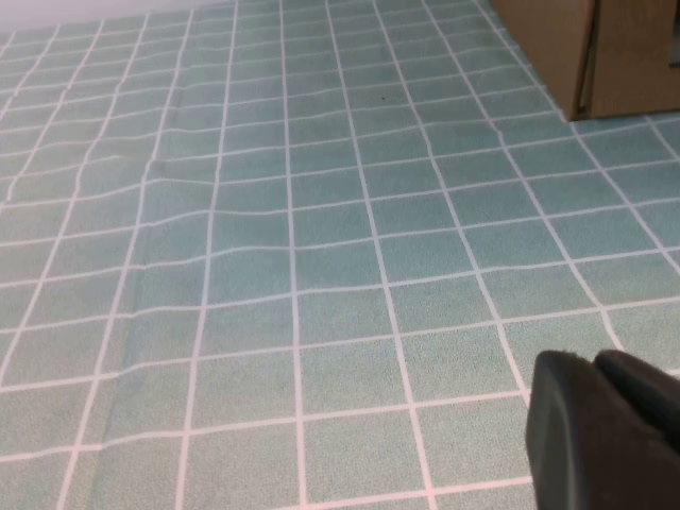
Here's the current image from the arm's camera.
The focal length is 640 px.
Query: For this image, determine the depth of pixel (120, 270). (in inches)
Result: 13.9 in
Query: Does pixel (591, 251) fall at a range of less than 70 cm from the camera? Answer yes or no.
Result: Yes
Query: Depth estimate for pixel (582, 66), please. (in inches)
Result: 15.7 in
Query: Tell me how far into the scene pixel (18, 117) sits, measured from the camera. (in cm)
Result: 51.1 cm
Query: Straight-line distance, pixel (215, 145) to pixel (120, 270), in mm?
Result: 133 mm
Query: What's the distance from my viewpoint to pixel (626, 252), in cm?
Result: 32.6 cm
